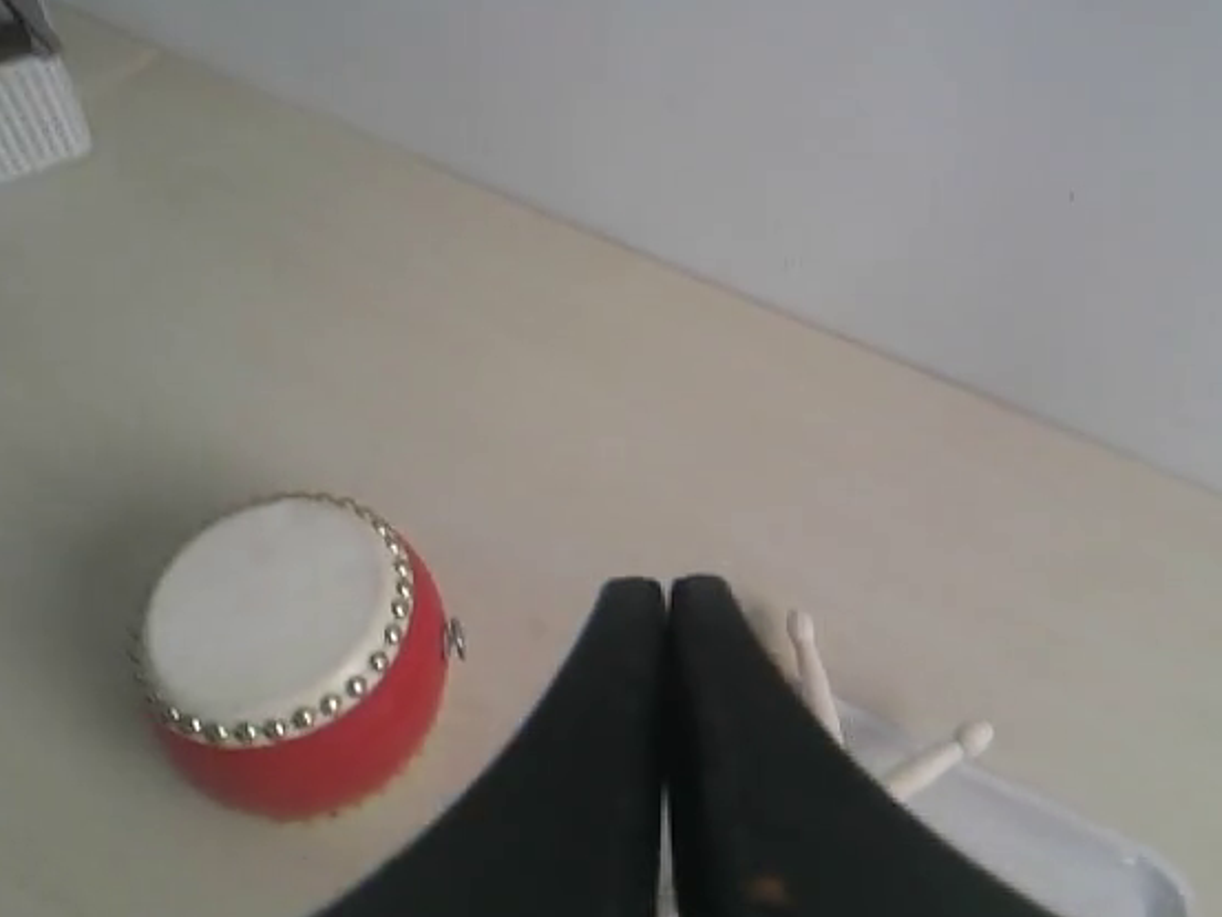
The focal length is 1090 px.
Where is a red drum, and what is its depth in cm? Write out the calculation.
Position in the image: (299, 641)
Edge pixels: (219, 522), (371, 792)
Apparent span = sqrt((371 - 219)**2 + (792 - 522)**2) = 310 px
Actual span ~ 14.0 cm
Depth = focal length * actual span / apparent span = 1090 * 14.0 / 310 = 49.2 cm
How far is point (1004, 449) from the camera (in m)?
0.65
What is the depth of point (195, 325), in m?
0.73
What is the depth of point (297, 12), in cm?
78.4
